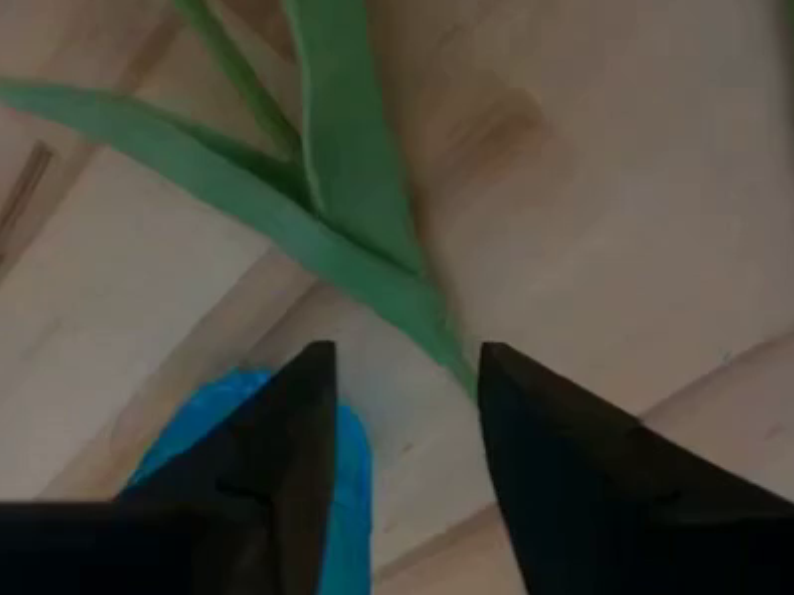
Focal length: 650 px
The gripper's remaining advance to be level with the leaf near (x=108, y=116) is 2 inches.
